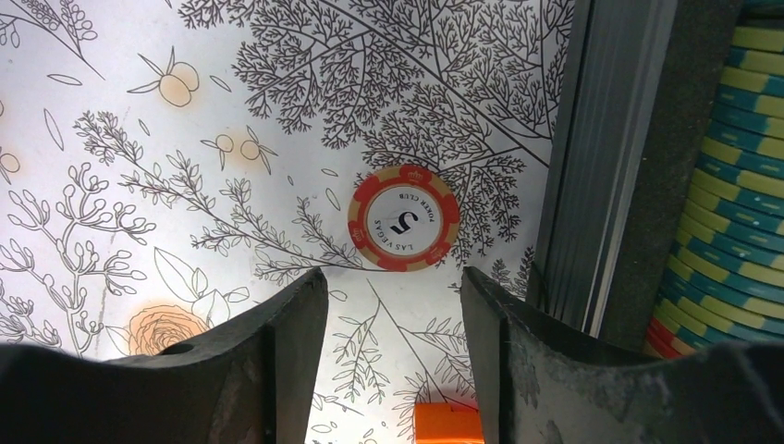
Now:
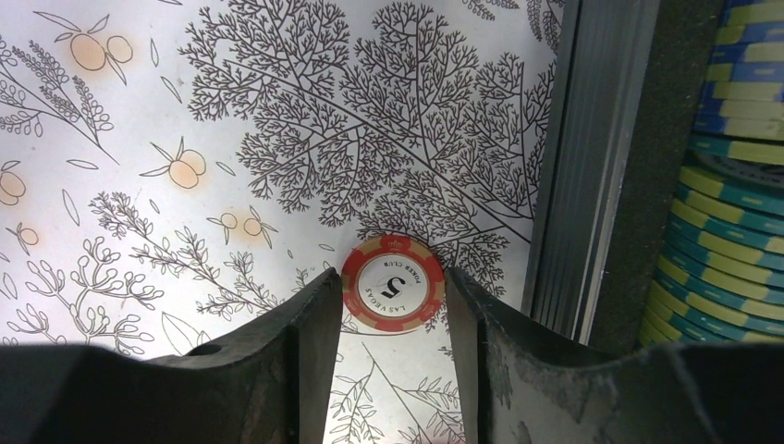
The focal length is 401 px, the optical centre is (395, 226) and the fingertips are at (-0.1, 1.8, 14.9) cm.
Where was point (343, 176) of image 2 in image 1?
[347, 91]
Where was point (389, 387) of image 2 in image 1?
[396, 328]
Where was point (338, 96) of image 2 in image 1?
[343, 0]
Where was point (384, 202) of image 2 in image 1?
[391, 120]
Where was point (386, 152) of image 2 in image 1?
[395, 63]
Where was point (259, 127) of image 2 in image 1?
[256, 35]
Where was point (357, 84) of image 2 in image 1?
out of view
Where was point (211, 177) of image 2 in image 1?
[205, 93]
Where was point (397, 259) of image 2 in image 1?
[413, 191]
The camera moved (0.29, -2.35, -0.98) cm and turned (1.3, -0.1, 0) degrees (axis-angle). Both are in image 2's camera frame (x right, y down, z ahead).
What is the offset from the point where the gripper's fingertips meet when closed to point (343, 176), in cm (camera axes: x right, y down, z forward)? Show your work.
In image 1: (347, 91)
Lens distortion: small
With the camera's turn undone = (347, 91) rotated by (-1.3, 0.1, 0) degrees = (348, 101)
Parallax in y = 101 - 176 = -75 px
Pixels from centre = 101 - 226 = -125 px
Depth = (focal length × move down - pixels from centre × move ahead) / parallax = (401 × (-2.35) - (-125) × (-0.98)) / (-75) = (-942.35 - 122.5) / (-75) = -1064.85 / (-75) = 14.2 cm
Right of the camera = (x - centre x) × depth / focal length = (343 - 395) × 14.2 / 401 = -1.8 cm
Down from the camera = (y - centre y) × depth / focal length = (176 - 226) × 14.2 / 401 = -1.8 cm
Offset = (right, down, depth) - fingertips = (-1.8, -1.8, 14.2) - (-0.1, 1.8, 14.9) = (-1.7, -3.6, -0.7) cm
Between the fingers? no
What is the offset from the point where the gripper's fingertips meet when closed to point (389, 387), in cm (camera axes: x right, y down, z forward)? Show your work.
In image 1: (396, 328)
Lens distortion: small
With the camera's turn undone = (396, 328) rotated by (-1.3, 0.1, 0) degrees = (397, 338)
Parallax in y = 338 - 387 = -49 px
Pixels from centre = 338 - 226 = 112 px
Depth = (focal length × move down - pixels from centre × move ahead) / parallax = (401 × (-2.35) - 112 × (-0.98)) / (-49) = (-942.35 - (-109.76)) / (-49) = -832.59 / (-49) = 17.0 cm
Right of the camera = (x - centre x) × depth / focal length = (389 - 395) × 17.0 / 401 = -0.3 cm
Down from the camera = (y - centre y) × depth / focal length = (387 - 226) × 17.0 / 401 = 6.8 cm
Offset = (right, down, depth) - fingertips = (-0.3, 6.8, 17.0) - (-0.1, 1.8, 14.9) = (-0.2, 5.0, 2.1) cm
Between the fingers? no
